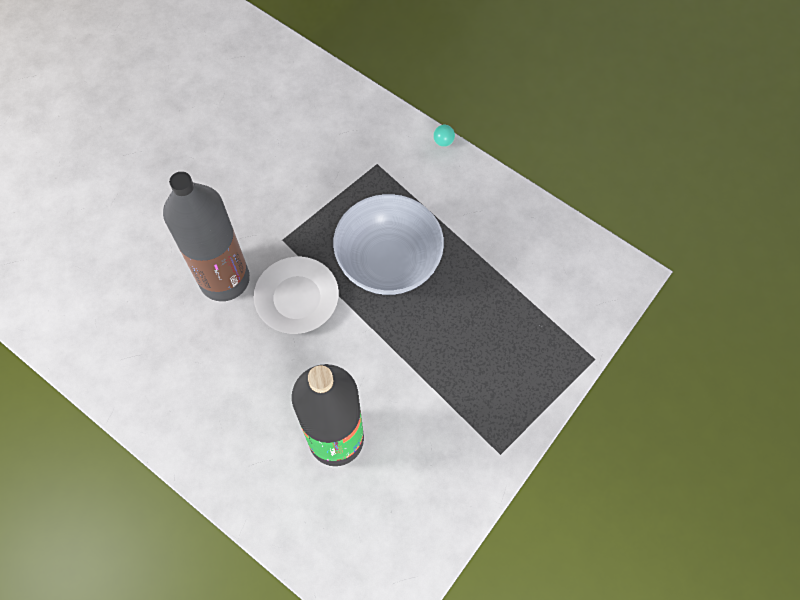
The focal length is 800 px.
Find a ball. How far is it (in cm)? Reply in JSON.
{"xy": [444, 135], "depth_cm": 144.8}
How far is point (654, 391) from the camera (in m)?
2.284
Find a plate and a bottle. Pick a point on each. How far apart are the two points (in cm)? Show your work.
Plate: at (296, 295), depth ~ 135.2 cm
Bottle: at (205, 238), depth ~ 115.3 cm
Gap in the image plane ~ 13.4 cm
Depth gap = 135.2 - 115.3 = 19.9 cm
Distance = sqrt(gap in the image plane**2 + depth gap**2) = sqrt(13.4**2 + 19.9**2) = 24.0 cm
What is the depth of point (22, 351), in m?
1.311
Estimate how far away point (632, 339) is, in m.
2.348
